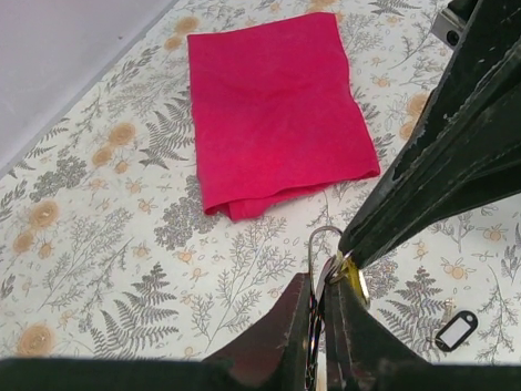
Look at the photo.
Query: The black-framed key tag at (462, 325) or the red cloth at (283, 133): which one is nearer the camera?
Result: black-framed key tag
